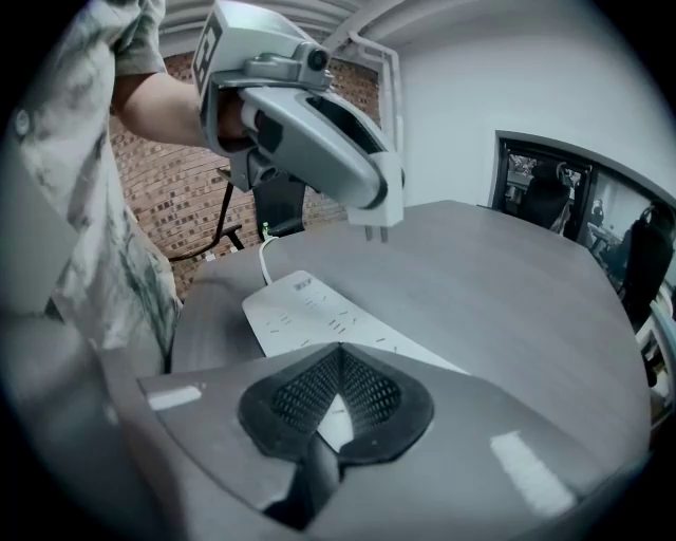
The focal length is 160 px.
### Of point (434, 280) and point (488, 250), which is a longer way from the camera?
Point (488, 250)

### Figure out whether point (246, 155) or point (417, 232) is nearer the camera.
Point (246, 155)

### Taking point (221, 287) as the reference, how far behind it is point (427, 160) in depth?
Roughly 104.9 centimeters

